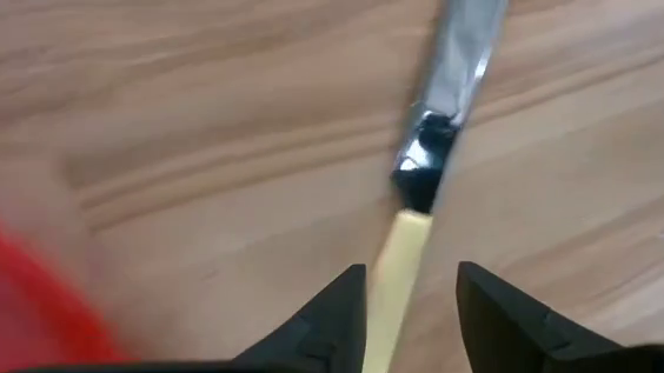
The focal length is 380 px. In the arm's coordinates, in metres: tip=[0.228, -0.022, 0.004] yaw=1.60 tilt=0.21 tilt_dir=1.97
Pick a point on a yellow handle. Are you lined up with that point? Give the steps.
Yellow handle: pixel (398, 254)
Going straight down, the gripper lands at: (401, 263)
Error right in the picture ≈ -0.001 m
Error up in the picture ≈ 0.003 m
Picture right, in the arm's axes = (cos(yaw), sin(yaw)) = (cos(1.60), sin(1.60)) = (-0.029, 1.000)
Picture up, in the arm's axes = (-sin(yaw), cos(yaw)) = (-1.000, -0.029)
Move = error right · picture right + error up · picture up = -0.001 · (-0.029, 1.000) + 0.003 · (-1.000, -0.029) = (-0.003, -0.001) m
Goal = tip + move = (0.228, -0.022) + (-0.003, -0.001) = (0.225, -0.023) m
Distance to move = √((-0.003)² + (-0.001)²) = 0.003 m
Lined up (within 0.02 m)? 0.003 < 0.02, so yes
